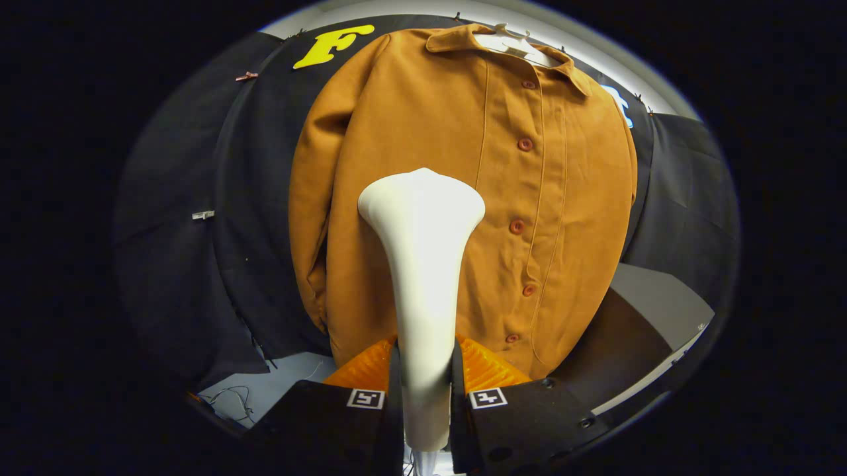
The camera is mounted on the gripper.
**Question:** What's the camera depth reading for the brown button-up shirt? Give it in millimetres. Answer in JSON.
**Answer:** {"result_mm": 176}

